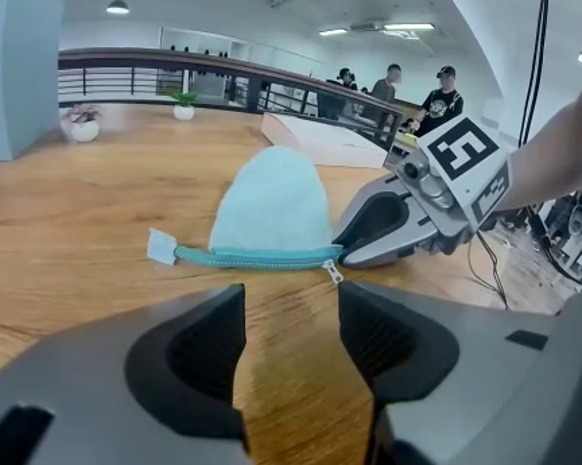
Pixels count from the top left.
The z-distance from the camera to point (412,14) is 221.4 centimeters.
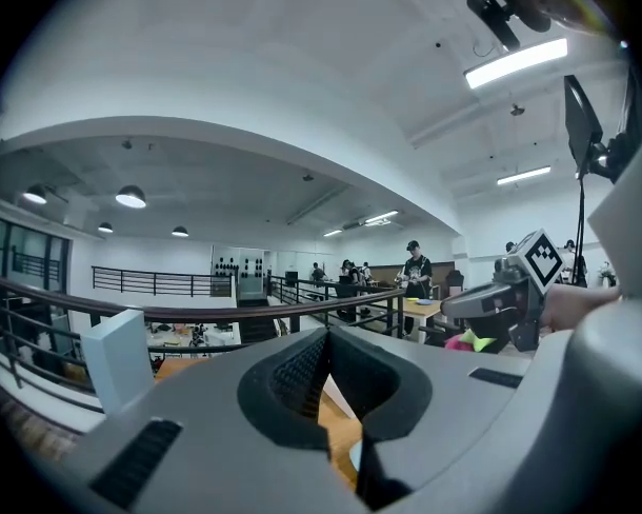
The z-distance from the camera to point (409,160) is 210.8 centimeters.
